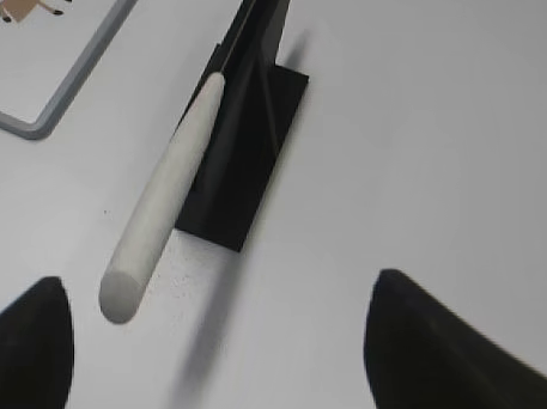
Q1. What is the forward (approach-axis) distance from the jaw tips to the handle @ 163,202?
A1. Approx. 133 millimeters

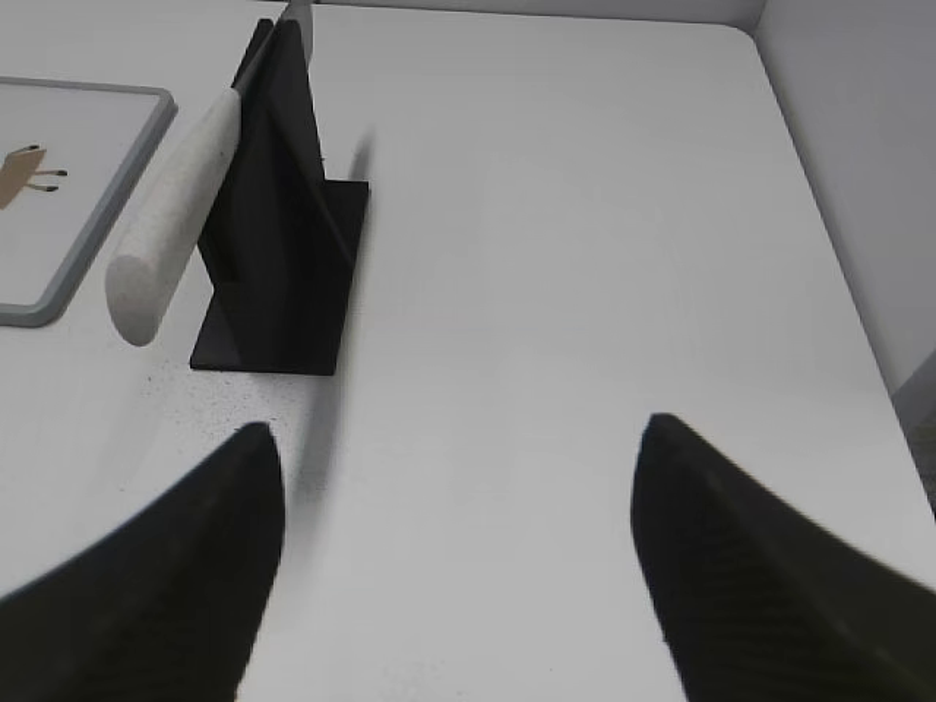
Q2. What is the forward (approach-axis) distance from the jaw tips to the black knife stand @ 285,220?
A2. Approx. 276 millimeters

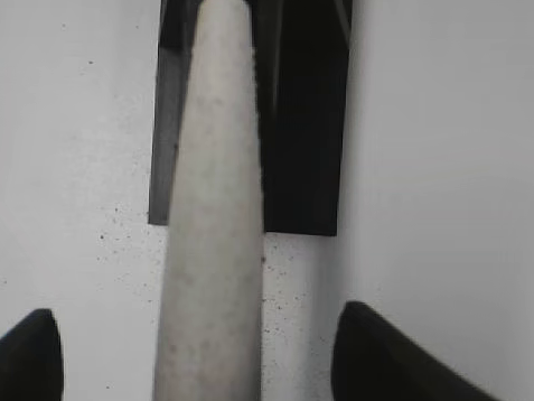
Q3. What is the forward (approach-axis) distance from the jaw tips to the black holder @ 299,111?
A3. Approx. 123 millimeters

